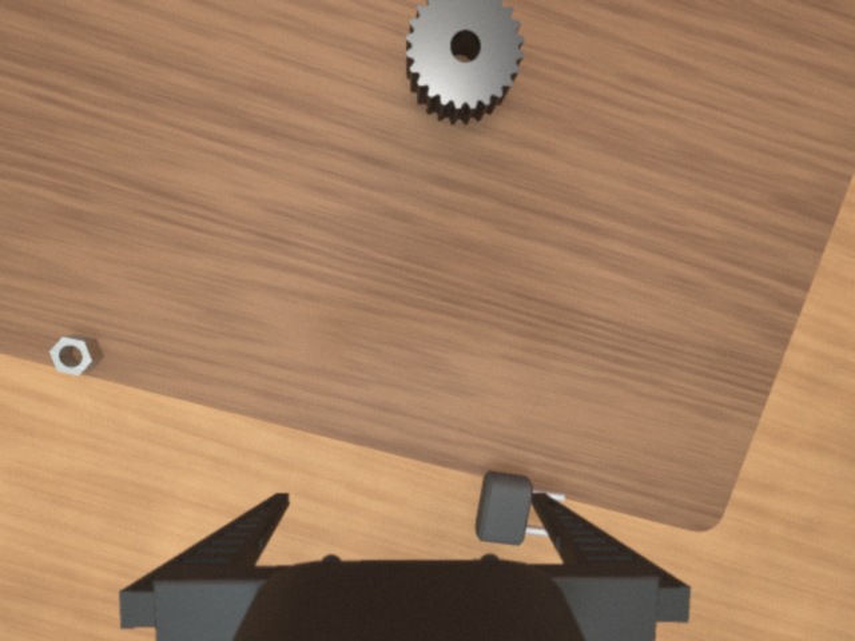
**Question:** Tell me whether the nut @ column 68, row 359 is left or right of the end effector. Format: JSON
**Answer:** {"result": "left"}

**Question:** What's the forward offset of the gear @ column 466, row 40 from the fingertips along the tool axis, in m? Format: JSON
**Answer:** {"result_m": 0.047}

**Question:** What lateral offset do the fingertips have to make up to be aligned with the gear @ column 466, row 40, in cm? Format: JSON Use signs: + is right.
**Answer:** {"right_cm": 2.3}

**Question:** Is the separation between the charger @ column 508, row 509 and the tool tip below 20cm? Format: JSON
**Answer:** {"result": true}

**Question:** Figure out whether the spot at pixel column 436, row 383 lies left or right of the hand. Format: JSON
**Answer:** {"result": "right"}

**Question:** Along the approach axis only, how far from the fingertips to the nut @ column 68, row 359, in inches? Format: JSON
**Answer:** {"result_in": 2.4}

